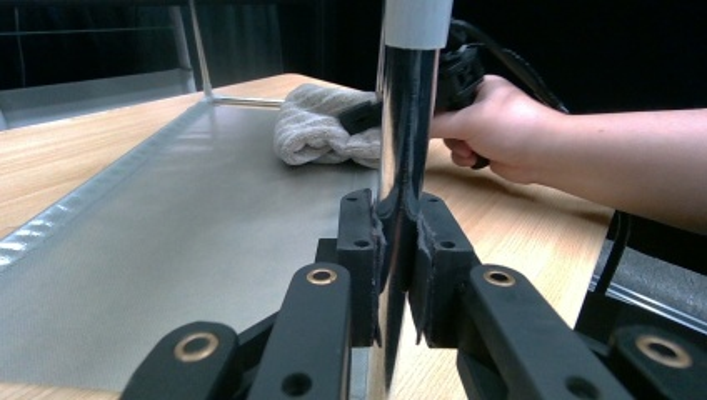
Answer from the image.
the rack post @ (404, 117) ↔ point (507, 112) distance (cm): 25.9
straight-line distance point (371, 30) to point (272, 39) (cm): 112.8
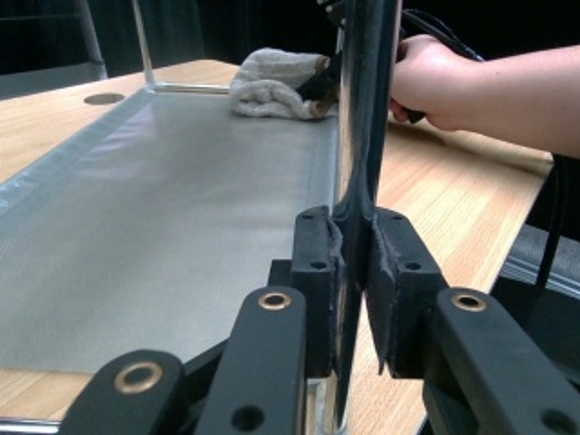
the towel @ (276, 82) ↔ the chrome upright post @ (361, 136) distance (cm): 41.9
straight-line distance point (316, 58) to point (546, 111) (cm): 24.7
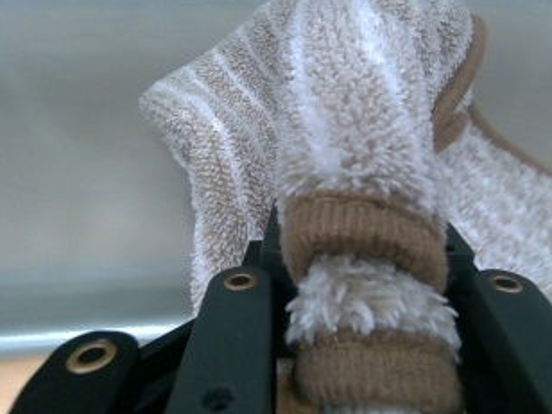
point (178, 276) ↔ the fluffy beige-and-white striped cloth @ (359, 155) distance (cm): 9.3
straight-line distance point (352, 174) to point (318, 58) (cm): 3.4
